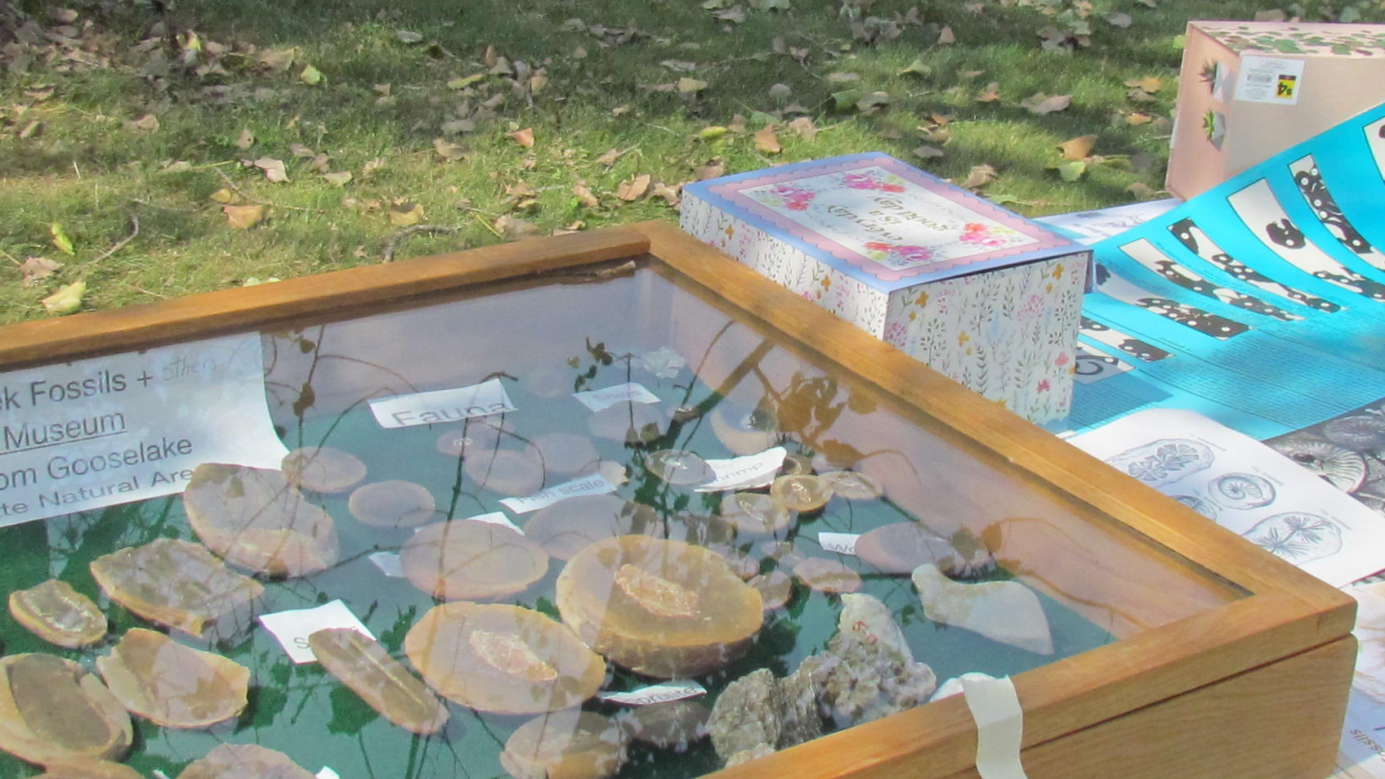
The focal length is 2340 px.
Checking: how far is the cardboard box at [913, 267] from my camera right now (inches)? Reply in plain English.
The distance between the camera and the cardboard box at [913, 267] comes out to 41.8 inches.
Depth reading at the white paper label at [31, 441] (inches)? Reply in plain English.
The range from the camera to the white paper label at [31, 441] is 36.1 inches.
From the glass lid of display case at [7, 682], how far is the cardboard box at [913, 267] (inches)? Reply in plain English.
In the real scene, the glass lid of display case at [7, 682] and the cardboard box at [913, 267] are separated by 18.1 inches, point to point.
